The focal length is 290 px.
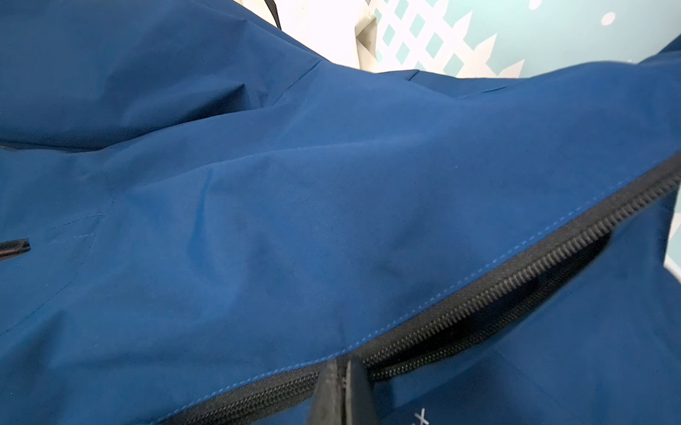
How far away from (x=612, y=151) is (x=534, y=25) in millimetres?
401

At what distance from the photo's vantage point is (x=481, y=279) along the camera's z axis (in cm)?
9.5

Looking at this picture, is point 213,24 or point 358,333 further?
point 213,24

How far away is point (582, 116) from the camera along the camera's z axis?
97 millimetres

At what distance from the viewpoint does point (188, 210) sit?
5.44 inches

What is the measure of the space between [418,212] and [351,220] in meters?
0.03

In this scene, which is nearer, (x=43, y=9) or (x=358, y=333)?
(x=358, y=333)

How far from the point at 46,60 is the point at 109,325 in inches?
8.31

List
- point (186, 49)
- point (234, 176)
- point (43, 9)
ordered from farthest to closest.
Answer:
point (43, 9) → point (186, 49) → point (234, 176)

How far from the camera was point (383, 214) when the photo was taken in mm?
110

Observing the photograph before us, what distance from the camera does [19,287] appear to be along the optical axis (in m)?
0.14

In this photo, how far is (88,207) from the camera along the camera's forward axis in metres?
0.17

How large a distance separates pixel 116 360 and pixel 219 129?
131 millimetres

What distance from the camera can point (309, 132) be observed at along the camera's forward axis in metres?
0.17

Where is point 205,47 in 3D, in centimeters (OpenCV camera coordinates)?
(-10.1, -11.5, 22.0)

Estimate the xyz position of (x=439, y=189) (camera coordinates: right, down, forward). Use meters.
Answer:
(0.036, -0.008, 0.104)

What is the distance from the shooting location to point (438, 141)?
11.1cm

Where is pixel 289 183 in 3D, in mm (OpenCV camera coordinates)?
(-22, -12, 124)

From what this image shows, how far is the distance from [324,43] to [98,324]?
29.1cm

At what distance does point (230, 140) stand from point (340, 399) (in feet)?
0.53

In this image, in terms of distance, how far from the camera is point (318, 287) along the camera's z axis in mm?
112

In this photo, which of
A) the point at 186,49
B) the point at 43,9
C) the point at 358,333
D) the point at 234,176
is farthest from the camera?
the point at 43,9

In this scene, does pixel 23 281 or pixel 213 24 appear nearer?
pixel 23 281
